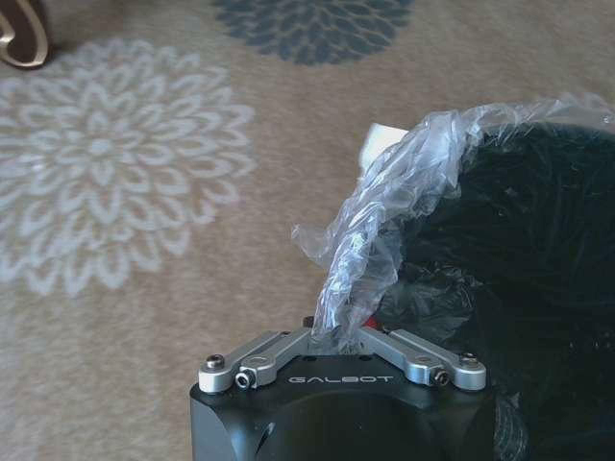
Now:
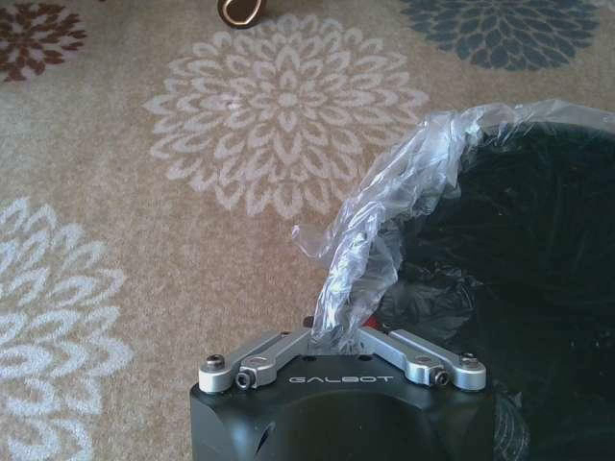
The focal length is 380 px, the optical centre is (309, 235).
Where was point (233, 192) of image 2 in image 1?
[47, 272]
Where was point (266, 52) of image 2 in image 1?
[68, 94]
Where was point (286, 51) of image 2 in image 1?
[91, 88]
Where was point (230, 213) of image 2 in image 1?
[47, 299]
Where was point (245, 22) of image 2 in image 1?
[37, 62]
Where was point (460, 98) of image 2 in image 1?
[287, 105]
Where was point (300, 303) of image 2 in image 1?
[140, 382]
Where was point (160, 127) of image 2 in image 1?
out of view
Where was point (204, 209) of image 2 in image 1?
[16, 302]
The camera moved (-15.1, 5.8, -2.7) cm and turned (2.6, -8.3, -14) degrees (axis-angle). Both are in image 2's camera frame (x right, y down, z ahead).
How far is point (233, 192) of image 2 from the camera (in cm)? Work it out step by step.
Match in image 1: (47, 272)
Lens distortion: small
With the camera's turn undone = (47, 272) rotated by (-2.6, 8.3, 14) degrees = (118, 232)
Disparity in x = 118 - 233 = -115 px
Pixels from centre = 118 - 309 = -191 px
Depth = (focal length * move right - pixels from centre * move ahead) / disparity = (380 * (-15.1) - (-191) * (-2.7)) / (-115) = (-5738 - 515.7) / (-115) = -6253.7 / (-115) = 54.4 cm
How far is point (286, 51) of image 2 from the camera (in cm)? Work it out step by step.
Match in image 1: (91, 88)
Lens distortion: small
With the camera's turn undone = (91, 88) rotated by (-2.6, 8.3, 14) degrees = (197, 78)
Disparity in x = 197 - 286 = -89 px
Pixels from centre = 197 - 309 = -112 px
Depth = (focal length * move right - pixels from centre * move ahead) / disparity = (380 * (-15.1) - (-112) * (-2.7)) / (-89) = (-5738 - 302.4) / (-89) = -6040.4 / (-89) = 67.9 cm
